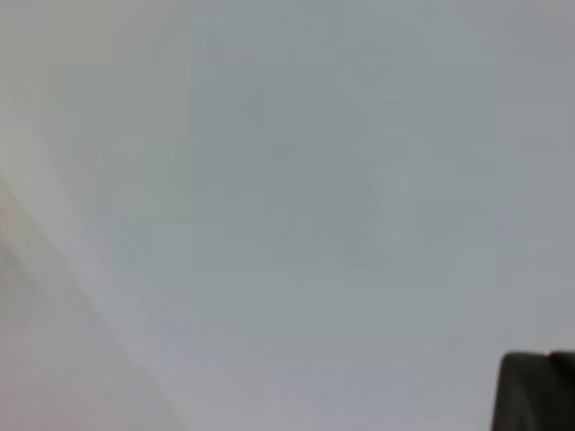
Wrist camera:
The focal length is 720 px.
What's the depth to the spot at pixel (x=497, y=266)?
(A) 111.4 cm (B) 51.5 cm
(B)
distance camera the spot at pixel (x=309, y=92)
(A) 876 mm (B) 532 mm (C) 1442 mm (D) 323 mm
(B)
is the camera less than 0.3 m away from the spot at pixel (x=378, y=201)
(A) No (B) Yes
(A)
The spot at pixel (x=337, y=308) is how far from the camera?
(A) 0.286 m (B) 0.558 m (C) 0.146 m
(B)
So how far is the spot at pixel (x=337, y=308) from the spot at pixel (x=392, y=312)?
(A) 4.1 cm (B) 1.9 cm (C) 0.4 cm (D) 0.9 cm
(A)
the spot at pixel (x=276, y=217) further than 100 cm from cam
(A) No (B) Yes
(A)
